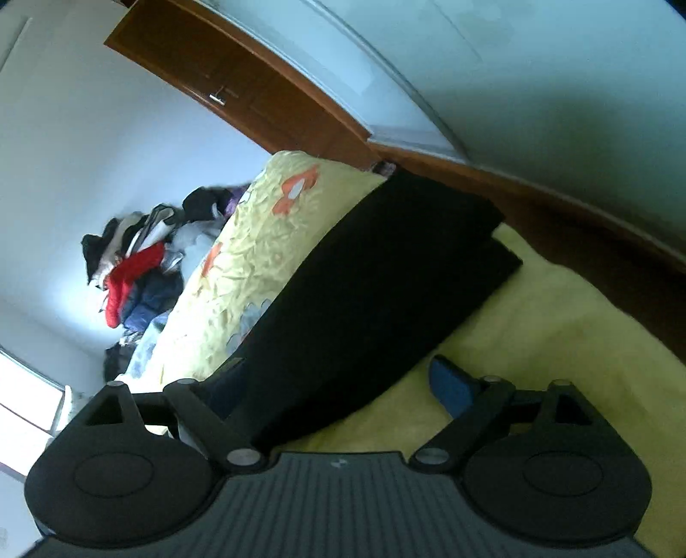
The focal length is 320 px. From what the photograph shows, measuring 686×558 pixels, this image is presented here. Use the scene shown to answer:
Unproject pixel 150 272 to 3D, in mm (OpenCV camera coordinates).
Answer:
(-1260, -108, 1847)

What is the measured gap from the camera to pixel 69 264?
2.087 m

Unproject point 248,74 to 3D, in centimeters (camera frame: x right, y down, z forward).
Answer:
(-69.7, -159.4, 192.6)

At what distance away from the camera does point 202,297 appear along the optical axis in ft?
1.879

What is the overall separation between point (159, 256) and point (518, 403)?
2282 millimetres

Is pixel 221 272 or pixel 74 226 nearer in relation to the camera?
pixel 221 272

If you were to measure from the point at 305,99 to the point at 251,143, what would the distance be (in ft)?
1.795

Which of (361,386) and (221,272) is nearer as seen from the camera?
(361,386)

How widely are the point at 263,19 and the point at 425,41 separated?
0.673 metres

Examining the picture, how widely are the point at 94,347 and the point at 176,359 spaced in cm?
295.2

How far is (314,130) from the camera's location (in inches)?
90.65

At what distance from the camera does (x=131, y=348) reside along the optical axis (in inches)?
102.73

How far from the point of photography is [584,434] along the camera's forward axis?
5.2cm

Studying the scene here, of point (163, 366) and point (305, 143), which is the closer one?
point (163, 366)

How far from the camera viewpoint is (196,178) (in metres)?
2.216

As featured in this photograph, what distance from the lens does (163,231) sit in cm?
198.2

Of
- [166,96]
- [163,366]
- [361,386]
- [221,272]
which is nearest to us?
[361,386]

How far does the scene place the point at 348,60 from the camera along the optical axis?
29.28 inches

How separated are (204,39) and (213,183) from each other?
1180 mm

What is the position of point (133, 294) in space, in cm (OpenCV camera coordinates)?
(-131.8, 3.5, 172.3)

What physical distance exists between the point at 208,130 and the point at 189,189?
1.599ft

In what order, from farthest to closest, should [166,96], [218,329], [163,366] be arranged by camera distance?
[166,96] > [163,366] > [218,329]

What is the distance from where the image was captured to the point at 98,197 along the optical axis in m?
1.985
